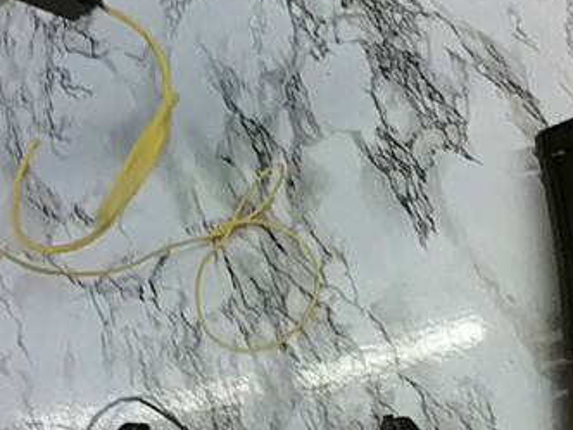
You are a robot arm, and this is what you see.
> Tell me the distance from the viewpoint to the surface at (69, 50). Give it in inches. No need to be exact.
13 inches
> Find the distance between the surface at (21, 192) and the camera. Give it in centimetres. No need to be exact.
31 centimetres
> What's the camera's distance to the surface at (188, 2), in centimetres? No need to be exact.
35 centimetres
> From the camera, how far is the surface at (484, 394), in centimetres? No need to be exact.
29 centimetres
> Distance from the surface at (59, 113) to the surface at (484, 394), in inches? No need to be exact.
11 inches
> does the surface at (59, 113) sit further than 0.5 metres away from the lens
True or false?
false
